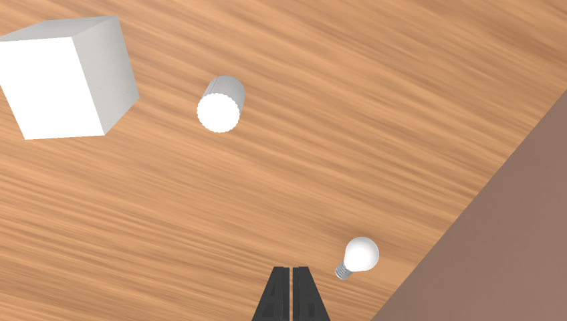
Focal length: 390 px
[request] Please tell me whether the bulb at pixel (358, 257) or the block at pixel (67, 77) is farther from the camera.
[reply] bulb
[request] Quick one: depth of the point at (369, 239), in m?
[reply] 0.300
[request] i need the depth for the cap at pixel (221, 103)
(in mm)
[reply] 223
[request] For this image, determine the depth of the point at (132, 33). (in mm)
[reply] 235
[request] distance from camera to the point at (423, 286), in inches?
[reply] 26.7
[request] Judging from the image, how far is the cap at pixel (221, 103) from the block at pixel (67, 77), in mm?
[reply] 78
